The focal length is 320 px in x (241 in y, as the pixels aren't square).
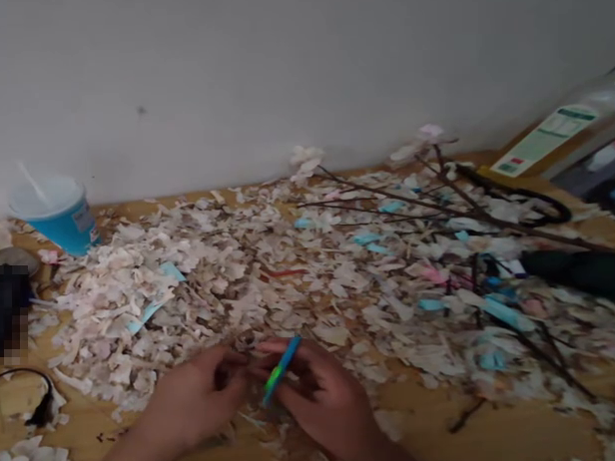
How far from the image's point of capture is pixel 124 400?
0.900ft

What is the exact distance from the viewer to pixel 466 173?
28.35 inches

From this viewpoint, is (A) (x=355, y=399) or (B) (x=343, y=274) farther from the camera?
(B) (x=343, y=274)

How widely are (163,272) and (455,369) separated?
1.144 ft

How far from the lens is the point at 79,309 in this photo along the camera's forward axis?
1.018ft

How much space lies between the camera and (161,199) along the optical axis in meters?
0.533

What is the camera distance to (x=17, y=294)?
0.312 meters

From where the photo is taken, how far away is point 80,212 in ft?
1.065

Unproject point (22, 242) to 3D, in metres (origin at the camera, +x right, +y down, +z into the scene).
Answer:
(-0.432, 0.012, 0.385)

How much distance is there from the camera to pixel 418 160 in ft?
2.185

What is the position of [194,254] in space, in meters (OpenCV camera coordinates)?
(-0.127, 0.034, 0.371)

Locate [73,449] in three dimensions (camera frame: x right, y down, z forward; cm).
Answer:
(-21.5, 29.3, 22.7)

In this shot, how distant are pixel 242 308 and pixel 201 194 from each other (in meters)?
0.298

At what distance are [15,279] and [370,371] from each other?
466mm

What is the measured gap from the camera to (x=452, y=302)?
1.494 feet

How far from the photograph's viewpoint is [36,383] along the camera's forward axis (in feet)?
0.833

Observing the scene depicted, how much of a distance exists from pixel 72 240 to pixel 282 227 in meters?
0.311

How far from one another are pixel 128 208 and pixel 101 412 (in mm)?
407

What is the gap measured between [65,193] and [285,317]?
1.096 ft
